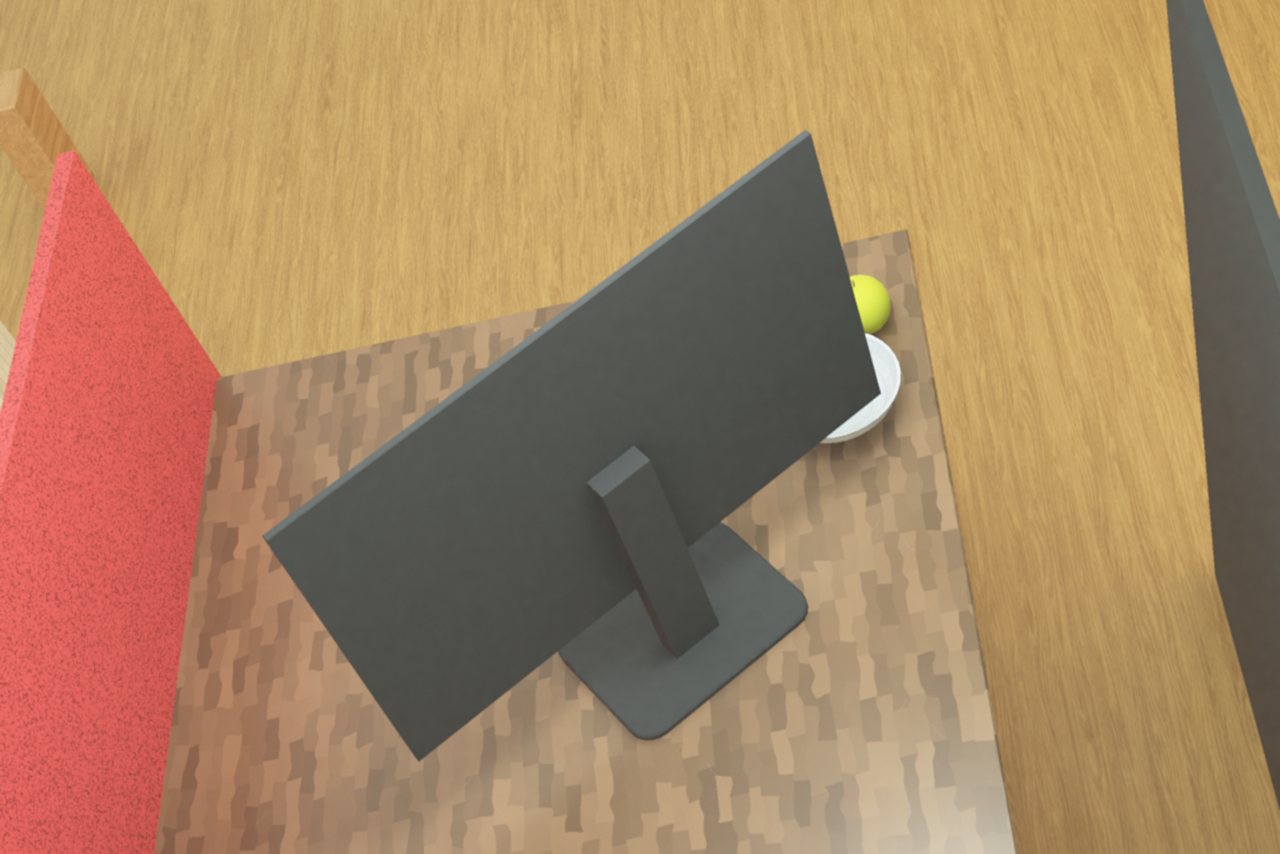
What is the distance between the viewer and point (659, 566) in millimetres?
1887

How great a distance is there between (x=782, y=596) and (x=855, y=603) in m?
0.07

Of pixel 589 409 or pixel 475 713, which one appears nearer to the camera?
pixel 589 409

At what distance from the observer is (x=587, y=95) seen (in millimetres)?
3859

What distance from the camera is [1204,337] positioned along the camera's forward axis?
2.35m

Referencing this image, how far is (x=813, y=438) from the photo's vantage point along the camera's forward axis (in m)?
1.97

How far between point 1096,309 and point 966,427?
29.9cm

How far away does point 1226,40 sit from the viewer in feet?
11.47

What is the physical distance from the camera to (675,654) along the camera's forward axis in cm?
197.8

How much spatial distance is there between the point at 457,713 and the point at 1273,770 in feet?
3.99

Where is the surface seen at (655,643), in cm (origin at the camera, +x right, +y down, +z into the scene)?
(1.5, 21.5, 200.3)

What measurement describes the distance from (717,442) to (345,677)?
19.55 inches

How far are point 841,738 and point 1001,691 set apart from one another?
976 millimetres

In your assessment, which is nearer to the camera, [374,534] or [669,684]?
[374,534]

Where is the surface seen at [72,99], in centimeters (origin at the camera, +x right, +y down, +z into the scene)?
(-121.3, -70.0, 430.2)

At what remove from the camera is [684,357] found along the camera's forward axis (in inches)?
70.53

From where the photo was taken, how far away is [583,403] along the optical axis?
1.74m

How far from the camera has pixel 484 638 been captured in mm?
1832

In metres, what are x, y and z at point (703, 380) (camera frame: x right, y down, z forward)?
(0.058, -0.042, 1.824)

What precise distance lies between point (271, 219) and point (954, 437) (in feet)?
4.85

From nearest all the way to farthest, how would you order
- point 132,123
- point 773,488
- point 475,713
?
point 475,713
point 773,488
point 132,123

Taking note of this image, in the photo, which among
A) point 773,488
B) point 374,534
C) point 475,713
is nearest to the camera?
point 374,534
